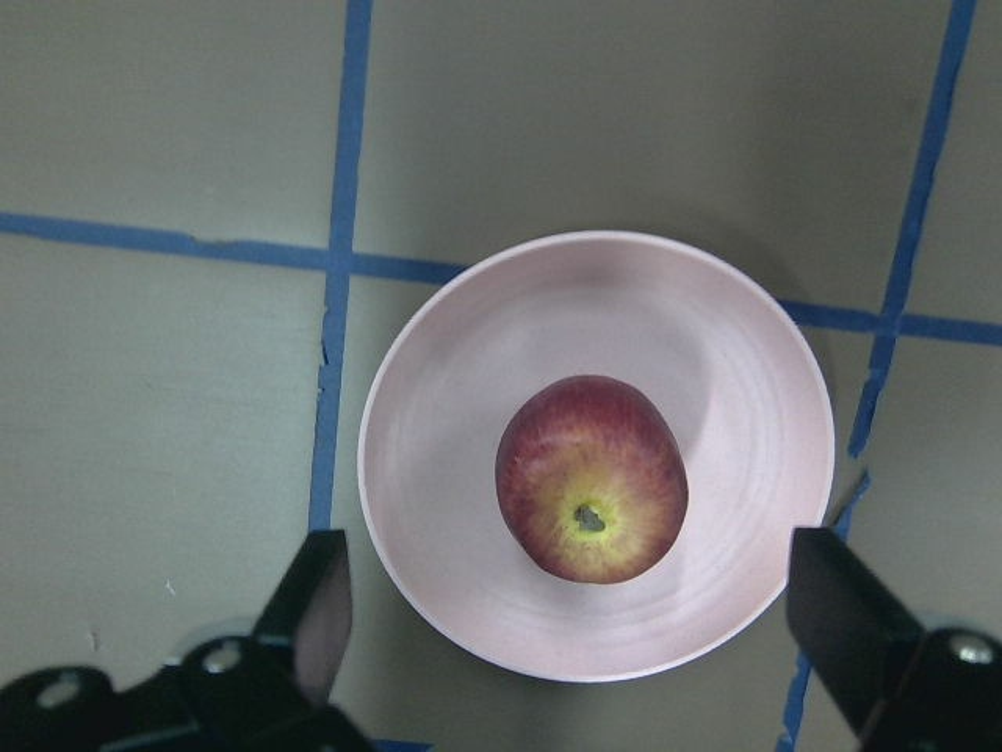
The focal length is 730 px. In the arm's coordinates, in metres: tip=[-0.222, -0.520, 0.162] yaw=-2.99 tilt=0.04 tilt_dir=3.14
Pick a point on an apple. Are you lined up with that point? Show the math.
Apple: pixel (589, 470)
Spot straight below the gripper: (540, 416)
Error right in the picture ≈ 0.016 m
Error up in the picture ≈ -0.016 m
Picture right, in the arm's axes = (cos(yaw), sin(yaw)) = (cos(-2.99), sin(-2.99)) = (-0.989, -0.151)
Picture up, in the arm's axes = (-sin(yaw), cos(yaw)) = (0.151, -0.989)
Move = error right × picture right + error up × picture up = 0.016 × (-0.989, -0.151) + (-0.016) × (0.151, -0.989) = (-0.018, 0.013) m
Target = tip + move = (-0.222, -0.520) + (-0.018, 0.013) = (-0.240, -0.507) m
Length of the move = √((-0.018)² + 0.013²) = 0.022 m
Lined up (within 0.02 m)? 0.022 ≥ 0.02, so no
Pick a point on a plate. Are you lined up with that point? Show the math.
Plate: pixel (637, 309)
Spot straight below the gripper: (540, 416)
Error right in the picture ≈ 0.044 m
Error up in the picture ≈ 0.032 m
Picture right, in the arm's axes = (cos(yaw), sin(yaw)) = (cos(-2.99), sin(-2.99)) = (-0.989, -0.151)
Picture up, in the arm's axes = (-sin(yaw), cos(yaw)) = (0.151, -0.989)
Move = error right × picture right + error up × picture up = 0.044 × (-0.989, -0.151) + 0.032 × (0.151, -0.989) = (-0.039, -0.038) m
Target = tip + move = (-0.222, -0.520) + (-0.039, -0.038) = (-0.261, -0.558) m
Length of the move = √((-0.039)² + (-0.038)²) = 0.054 m
Lined up (within 0.02 m)? 0.054 ≥ 0.02, so no
